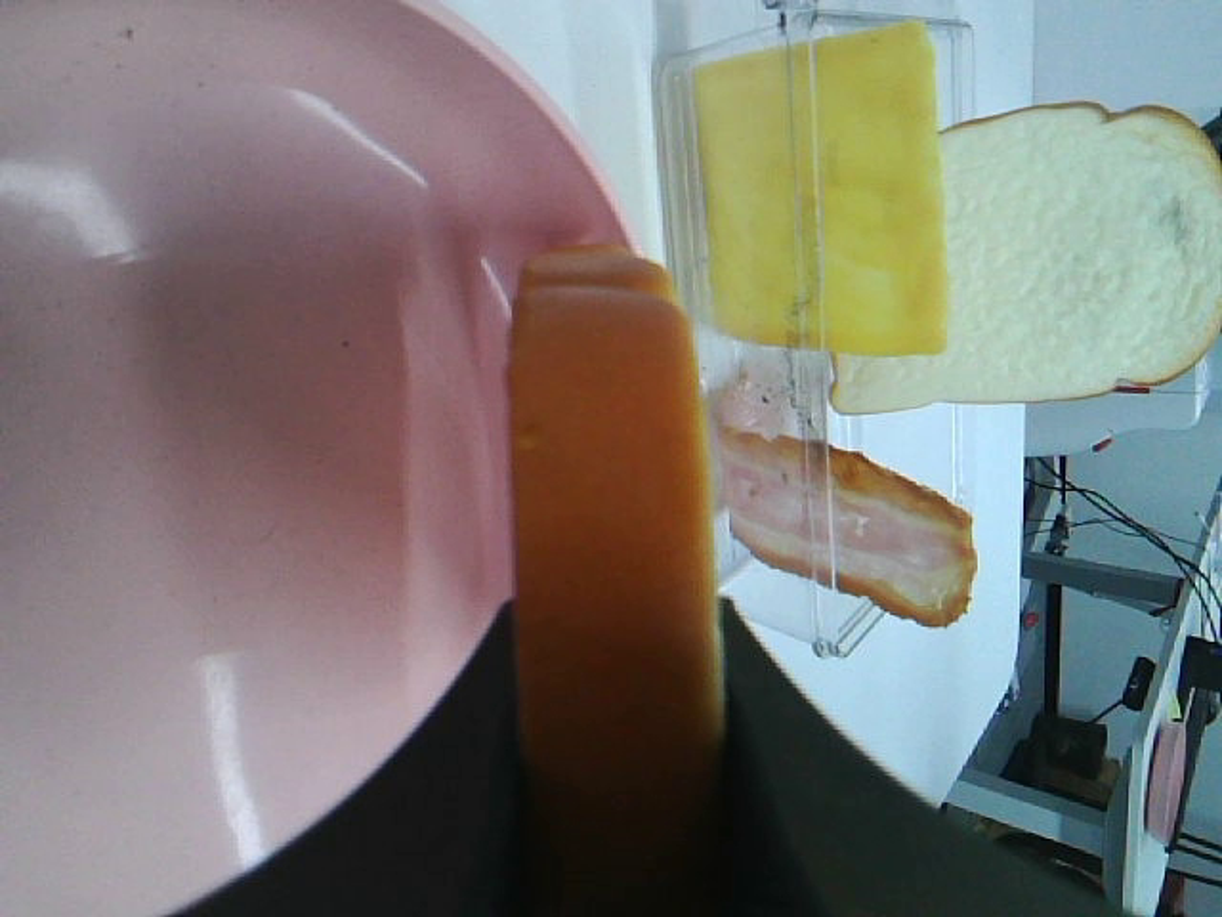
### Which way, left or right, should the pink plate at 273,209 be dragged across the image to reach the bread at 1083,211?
Right.

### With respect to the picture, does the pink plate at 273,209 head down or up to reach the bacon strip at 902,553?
Down.

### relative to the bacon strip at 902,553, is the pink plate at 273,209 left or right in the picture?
Left.

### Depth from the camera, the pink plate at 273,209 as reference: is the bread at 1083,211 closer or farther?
Farther.

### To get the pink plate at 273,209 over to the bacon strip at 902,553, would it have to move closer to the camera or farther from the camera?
Farther.

